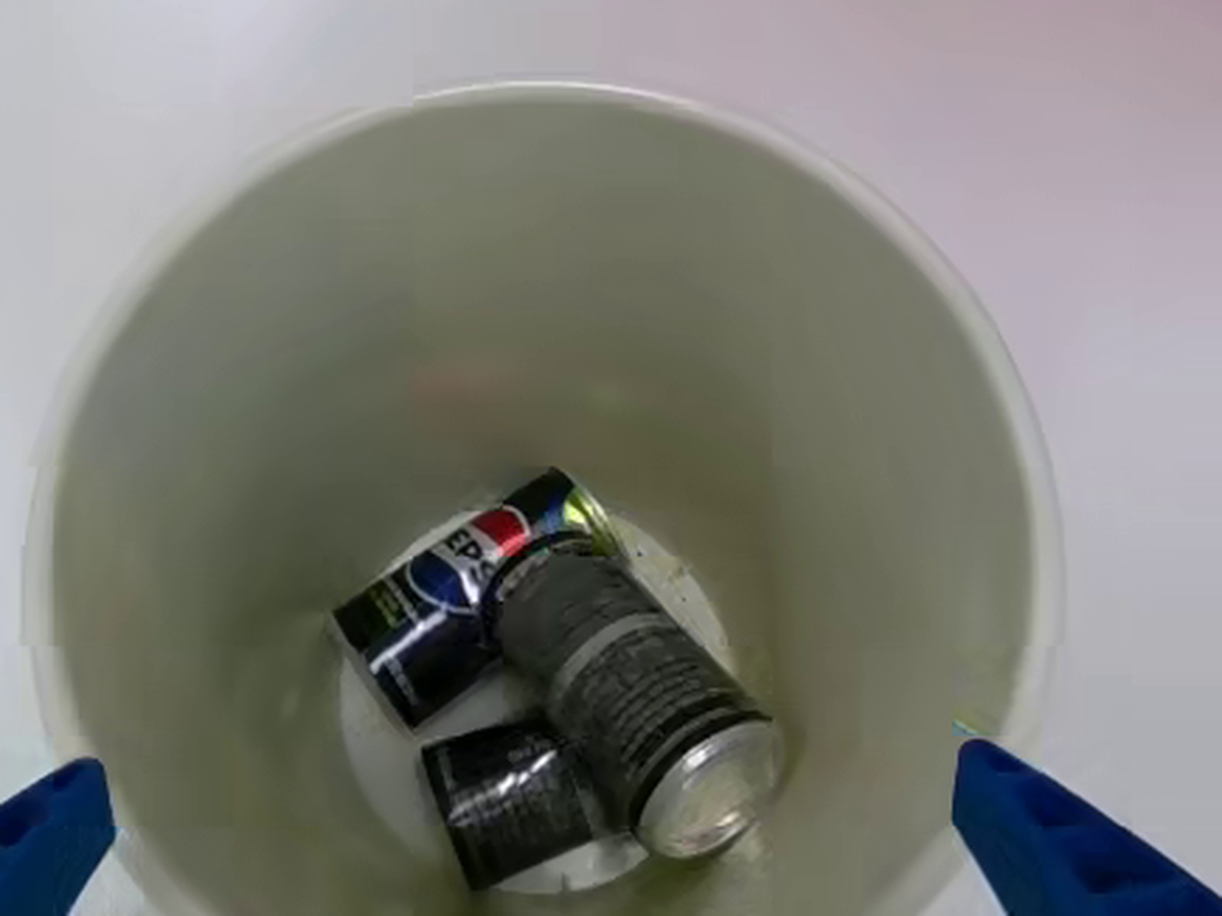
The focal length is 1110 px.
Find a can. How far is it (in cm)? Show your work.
Location: (672, 743)
Opposite edges: (577, 745), (690, 636)
Apparent size = sqrt((690 - 577)^2 + (745 - 636)^2) = 157 px
Actual size: about 4.9 cm
Distance = focal length * actual size / apparent size = 1110 * 4.9 / 157 = 34.6 cm
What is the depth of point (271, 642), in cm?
37.0
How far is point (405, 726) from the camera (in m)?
0.42
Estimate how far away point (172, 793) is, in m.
0.23
